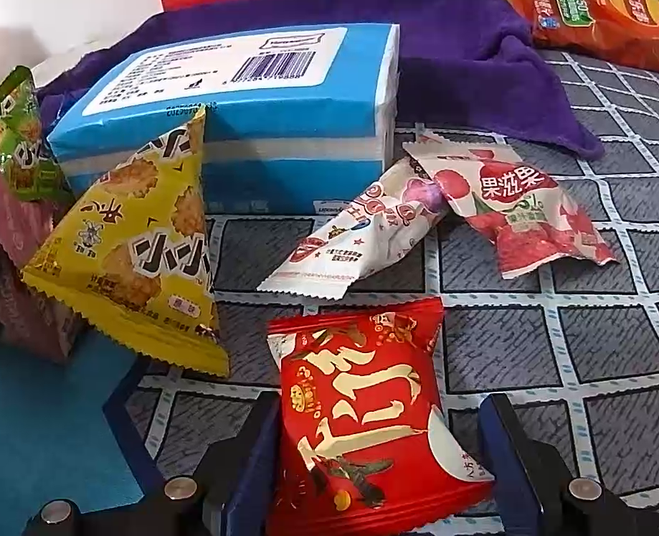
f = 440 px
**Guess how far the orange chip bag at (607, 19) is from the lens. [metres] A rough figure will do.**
I'd say 0.28 m.

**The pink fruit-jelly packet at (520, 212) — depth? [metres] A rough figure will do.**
Looks like 0.14 m.

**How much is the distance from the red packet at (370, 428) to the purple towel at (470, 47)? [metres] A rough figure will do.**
About 0.30 m.

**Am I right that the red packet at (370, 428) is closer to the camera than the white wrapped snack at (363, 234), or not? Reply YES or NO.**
YES

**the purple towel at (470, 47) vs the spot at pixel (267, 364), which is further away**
Looks like the purple towel at (470, 47).

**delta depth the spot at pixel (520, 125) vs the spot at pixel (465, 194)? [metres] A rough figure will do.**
By about 0.06 m.

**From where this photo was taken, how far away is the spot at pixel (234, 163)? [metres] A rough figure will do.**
Around 0.17 m.

